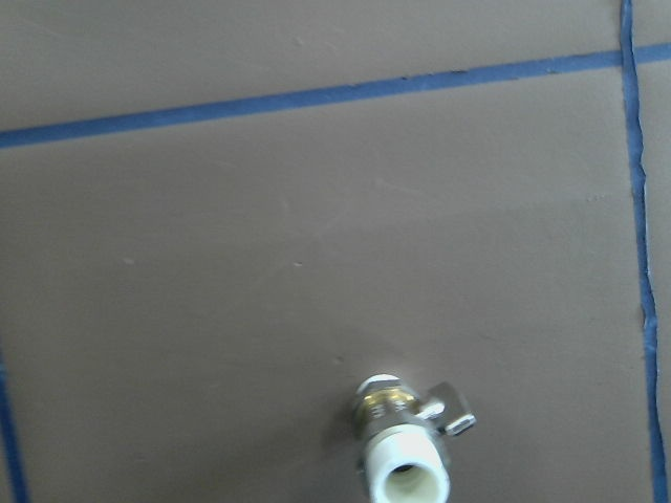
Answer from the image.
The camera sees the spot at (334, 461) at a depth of 12.0 in.
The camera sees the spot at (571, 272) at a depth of 11.8 in.
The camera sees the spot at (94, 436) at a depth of 11.8 in.
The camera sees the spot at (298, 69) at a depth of 11.3 in.
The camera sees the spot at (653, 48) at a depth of 11.5 in.
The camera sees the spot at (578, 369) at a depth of 12.0 in.
